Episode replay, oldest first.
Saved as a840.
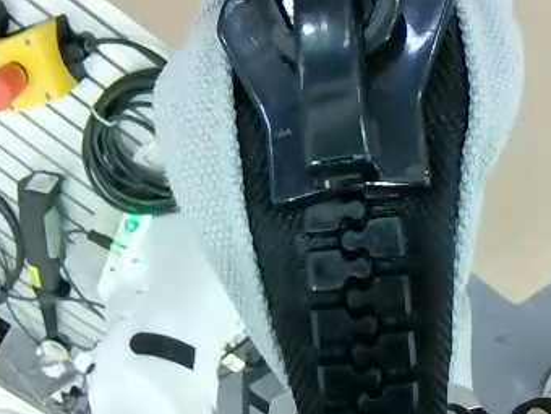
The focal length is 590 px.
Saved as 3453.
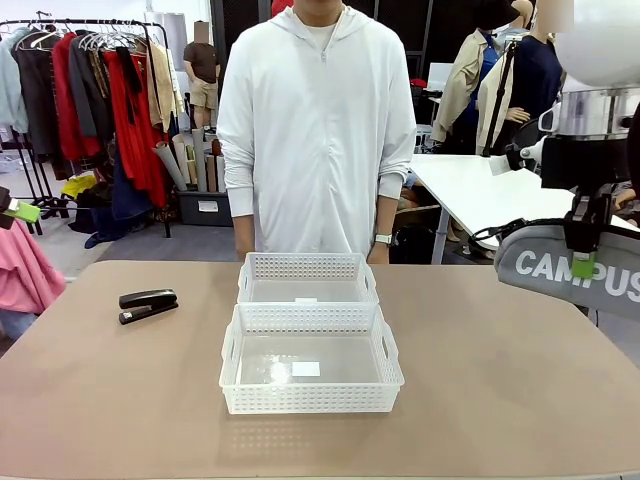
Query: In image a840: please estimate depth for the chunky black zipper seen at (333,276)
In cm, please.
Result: 7.3 cm
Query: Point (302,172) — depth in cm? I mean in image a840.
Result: 7.4 cm
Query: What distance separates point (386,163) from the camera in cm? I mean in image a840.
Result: 7.3 cm
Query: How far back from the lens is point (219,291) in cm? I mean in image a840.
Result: 58.6 cm
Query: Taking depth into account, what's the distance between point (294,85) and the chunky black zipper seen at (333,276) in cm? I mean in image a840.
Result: 2.5 cm
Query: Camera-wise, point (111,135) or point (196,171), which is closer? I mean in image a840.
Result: Point (196,171)
